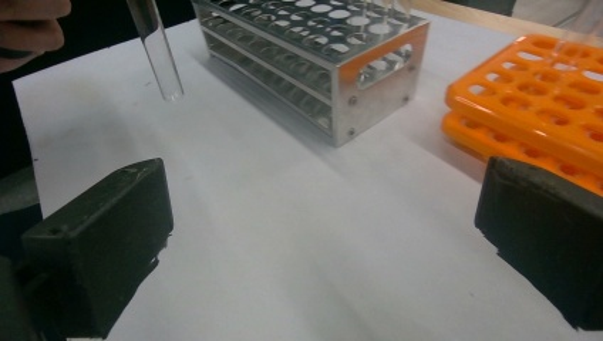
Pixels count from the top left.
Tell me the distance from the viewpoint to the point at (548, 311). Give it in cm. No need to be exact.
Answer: about 16 cm
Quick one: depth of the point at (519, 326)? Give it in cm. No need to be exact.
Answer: about 16 cm
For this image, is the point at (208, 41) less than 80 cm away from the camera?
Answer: yes
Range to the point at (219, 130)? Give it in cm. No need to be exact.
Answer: about 29 cm
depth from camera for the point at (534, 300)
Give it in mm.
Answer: about 163 mm
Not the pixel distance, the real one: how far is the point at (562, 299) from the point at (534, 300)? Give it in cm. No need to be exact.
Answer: about 13 cm
